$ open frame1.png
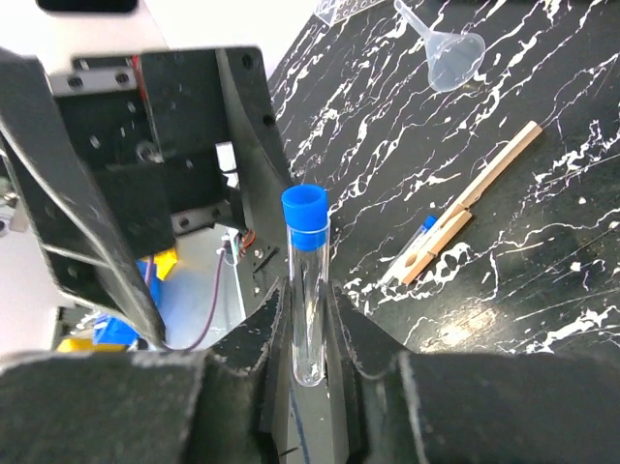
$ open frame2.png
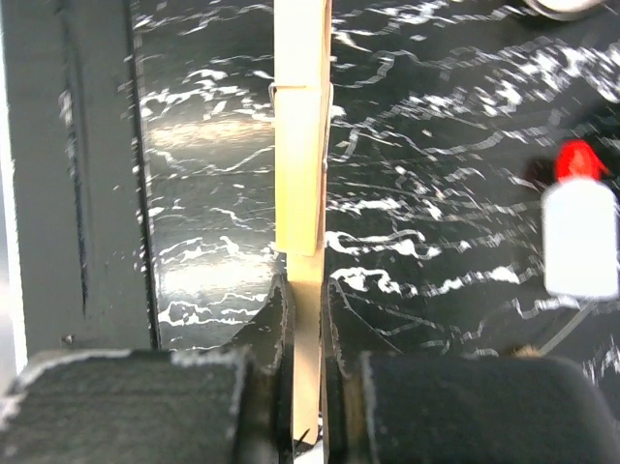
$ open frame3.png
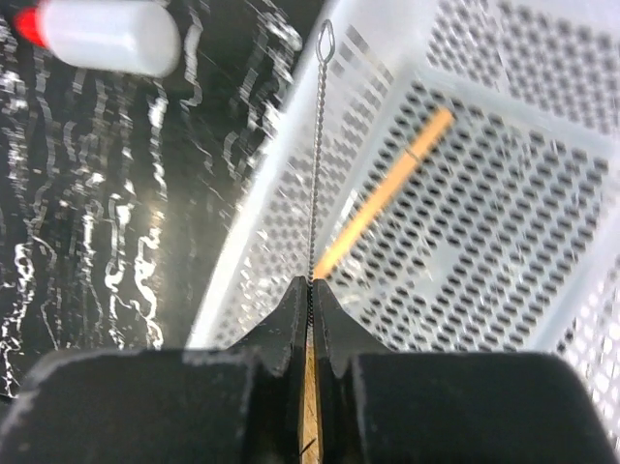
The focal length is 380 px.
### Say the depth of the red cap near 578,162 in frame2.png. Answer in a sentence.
The distance from the camera to the red cap near 578,162 in frame2.png comes out to 14.3in.

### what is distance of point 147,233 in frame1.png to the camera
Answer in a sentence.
The camera sees point 147,233 in frame1.png at a depth of 7.7in.

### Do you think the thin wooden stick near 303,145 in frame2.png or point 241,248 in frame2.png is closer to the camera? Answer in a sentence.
Between the thin wooden stick near 303,145 in frame2.png and point 241,248 in frame2.png, the one more in the foreground is the thin wooden stick near 303,145 in frame2.png.

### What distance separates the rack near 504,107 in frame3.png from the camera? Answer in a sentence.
Measured from the camera, the rack near 504,107 in frame3.png is 10.8in away.

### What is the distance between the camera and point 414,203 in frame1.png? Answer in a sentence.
Seen from the camera, point 414,203 in frame1.png lies at a depth of 15.3in.

